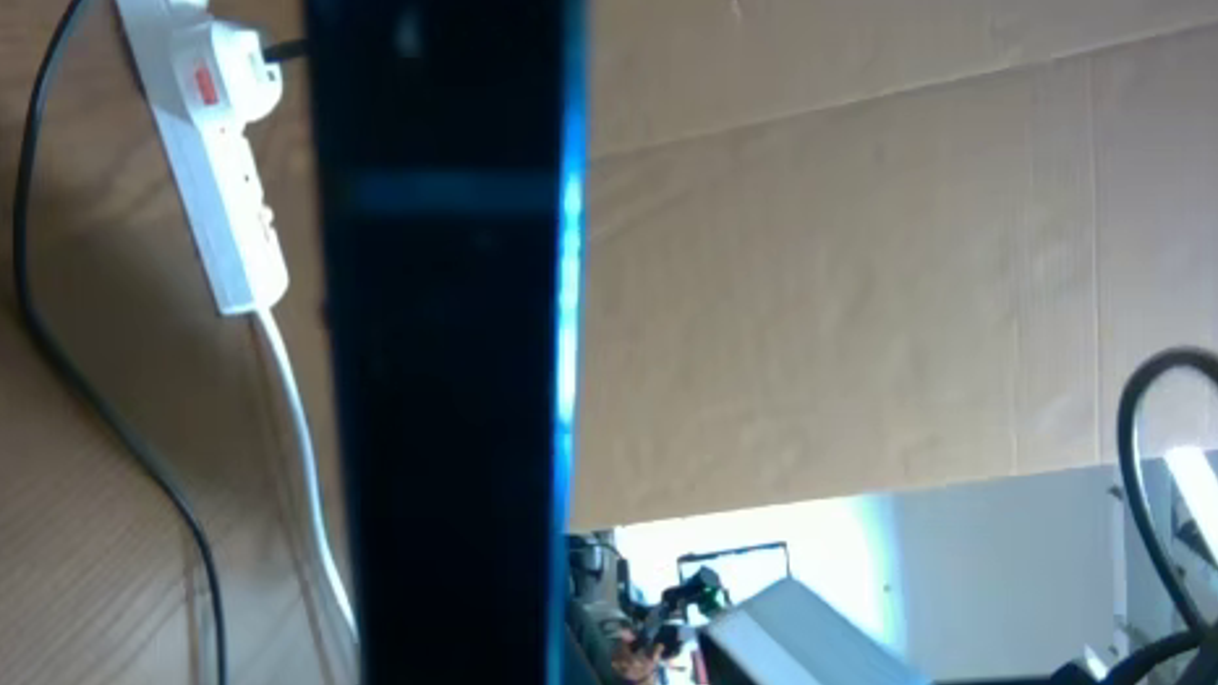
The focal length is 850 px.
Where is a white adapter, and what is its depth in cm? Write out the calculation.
Pixel: (210, 77)
Edge pixels: (165, 147), (267, 113)
Apparent size = sqrt((267 - 165)**2 + (147 - 113)**2) = 108 px
Physical size ~ 5.6 cm
Distance = focal length * physical size / apparent size = 850 * 5.6 / 108 = 44.1 cm
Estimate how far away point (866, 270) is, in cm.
83.7
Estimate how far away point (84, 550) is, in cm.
33.8
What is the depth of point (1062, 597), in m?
3.261
